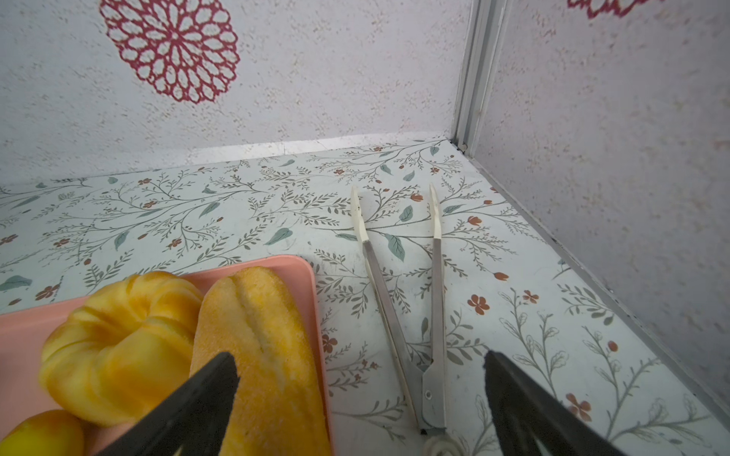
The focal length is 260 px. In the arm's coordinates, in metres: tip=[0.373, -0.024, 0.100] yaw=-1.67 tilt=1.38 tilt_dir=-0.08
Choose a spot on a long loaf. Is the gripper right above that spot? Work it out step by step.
Long loaf: at (261, 355)
Spot straight below the gripper: (369, 444)
Offset right in the image ≈ -0.058 m
Offset up in the image ≈ 0.026 m
Image right, in the arm's axes = (cos(yaw), sin(yaw)) = (cos(-1.67), sin(-1.67)) = (-0.099, -0.995)
Image up, in the arm's axes = (-sin(yaw), cos(yaw)) = (0.995, -0.099)
Move = offset right * image right + offset up * image up = -0.058 * (-0.099, -0.995) + 0.026 * (0.995, -0.099) = (0.032, 0.055) m
New position = tip + move = (0.373, -0.024) + (0.032, 0.055) = (0.405, 0.031) m
Distance to move = sqrt(0.032^2 + 0.055^2) = 0.064 m
Lined up (within 0.02 m)? 0.064 >= 0.02, so no
